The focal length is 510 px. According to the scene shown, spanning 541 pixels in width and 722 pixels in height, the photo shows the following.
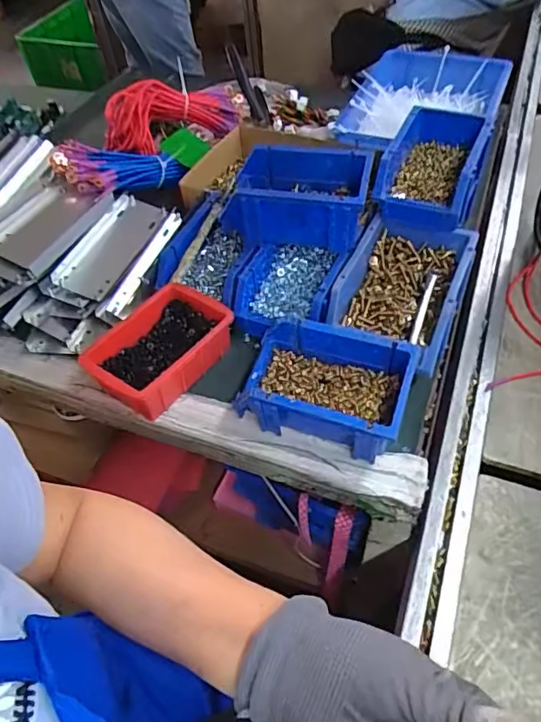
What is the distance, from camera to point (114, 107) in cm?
77.3

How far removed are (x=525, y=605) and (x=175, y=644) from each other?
1.013 feet

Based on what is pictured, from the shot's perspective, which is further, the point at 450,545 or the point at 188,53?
the point at 188,53

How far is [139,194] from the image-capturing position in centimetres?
71.6

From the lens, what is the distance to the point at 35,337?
0.613m

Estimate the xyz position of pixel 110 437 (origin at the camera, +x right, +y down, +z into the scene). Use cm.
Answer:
(-30.2, 14.5, 97.0)

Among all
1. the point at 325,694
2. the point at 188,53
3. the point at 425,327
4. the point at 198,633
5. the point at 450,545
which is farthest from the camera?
the point at 188,53

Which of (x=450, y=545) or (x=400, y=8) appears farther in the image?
(x=400, y=8)

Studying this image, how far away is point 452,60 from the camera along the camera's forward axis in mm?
841

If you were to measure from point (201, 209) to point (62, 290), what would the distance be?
19.8cm

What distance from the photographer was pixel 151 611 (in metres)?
0.311

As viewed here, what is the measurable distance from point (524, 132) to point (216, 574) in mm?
884

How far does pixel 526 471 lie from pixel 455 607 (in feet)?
0.513

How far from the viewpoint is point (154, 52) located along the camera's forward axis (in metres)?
1.509

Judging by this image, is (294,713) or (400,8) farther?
(400,8)

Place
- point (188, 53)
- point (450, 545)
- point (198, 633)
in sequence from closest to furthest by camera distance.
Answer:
point (198, 633), point (450, 545), point (188, 53)

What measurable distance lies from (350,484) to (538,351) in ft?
0.948

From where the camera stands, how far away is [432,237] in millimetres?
595

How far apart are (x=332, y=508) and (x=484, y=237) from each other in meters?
0.426

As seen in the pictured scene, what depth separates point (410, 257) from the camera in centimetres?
60.9

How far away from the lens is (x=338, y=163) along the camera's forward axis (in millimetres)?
591

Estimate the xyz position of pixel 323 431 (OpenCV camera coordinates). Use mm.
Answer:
(53, 71, 514)

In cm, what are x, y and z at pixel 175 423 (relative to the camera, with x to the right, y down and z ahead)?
(-10.0, 6.5, 54.0)
